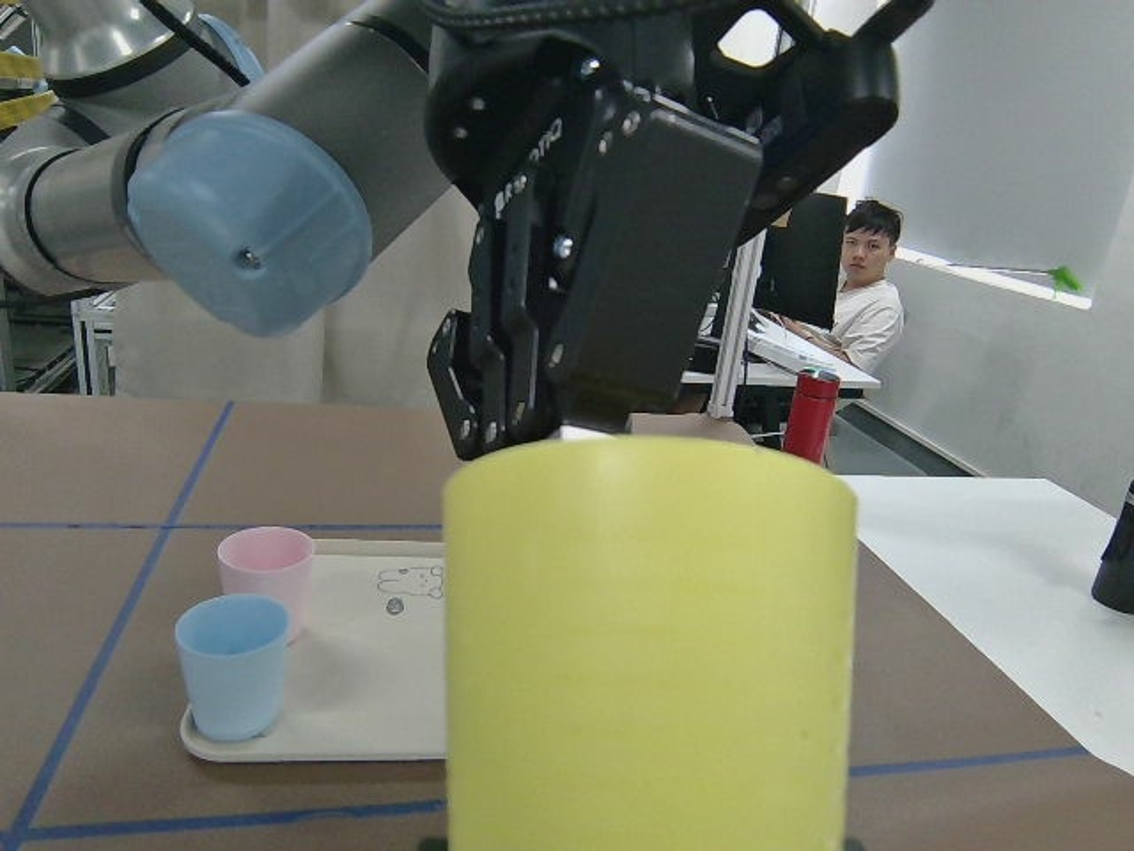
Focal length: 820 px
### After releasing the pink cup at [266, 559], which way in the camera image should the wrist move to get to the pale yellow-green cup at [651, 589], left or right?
right

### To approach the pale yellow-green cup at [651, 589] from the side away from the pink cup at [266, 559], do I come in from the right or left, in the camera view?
right

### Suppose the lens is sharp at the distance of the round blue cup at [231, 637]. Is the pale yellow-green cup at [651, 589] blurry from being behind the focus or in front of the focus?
in front of the focus

